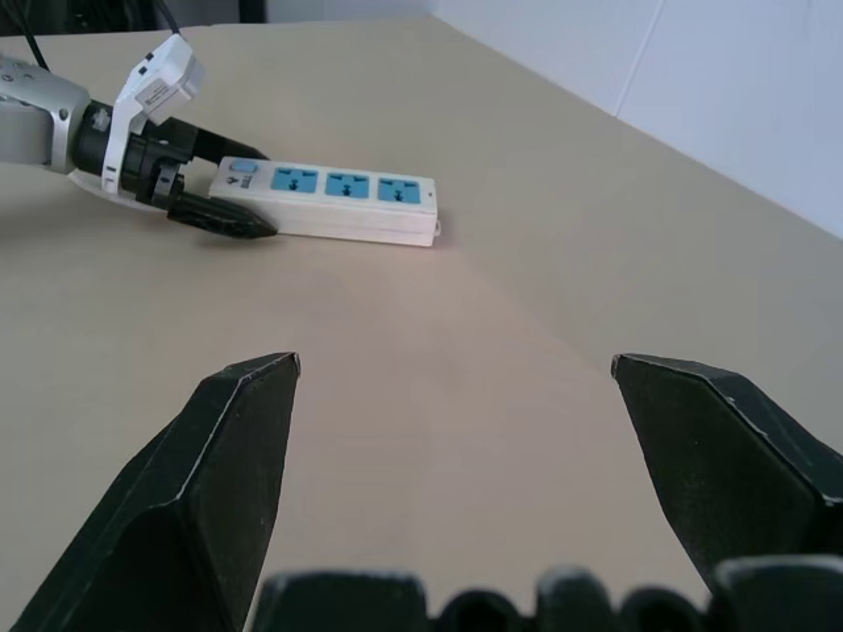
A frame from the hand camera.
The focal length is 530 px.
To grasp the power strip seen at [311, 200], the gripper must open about 57 millimeters.
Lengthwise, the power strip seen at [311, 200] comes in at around 169 millimeters.
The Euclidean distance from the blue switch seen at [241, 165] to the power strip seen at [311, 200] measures 67 millimeters.
